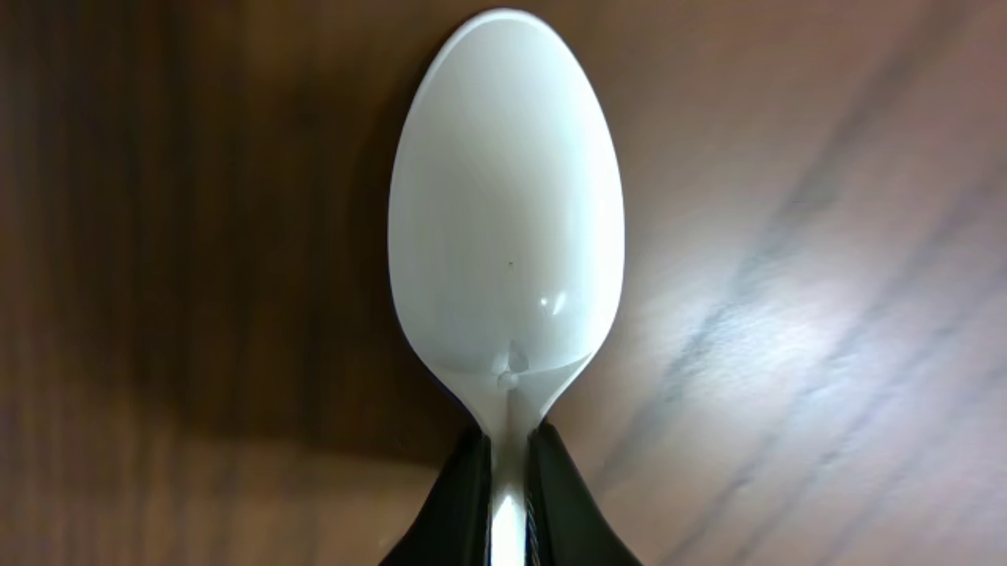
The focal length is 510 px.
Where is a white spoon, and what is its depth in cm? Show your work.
Location: (505, 203)
Edges: (392, 287), (620, 287)
Apparent size = 620 − 392 = 228 px
Real size ≈ 3.7 cm
Depth = focal length × real size ÷ apparent size = 510 × 3.7 ÷ 228 = 8.3 cm
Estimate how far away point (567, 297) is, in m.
0.083
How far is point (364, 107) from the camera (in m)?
0.077
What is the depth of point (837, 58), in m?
0.073
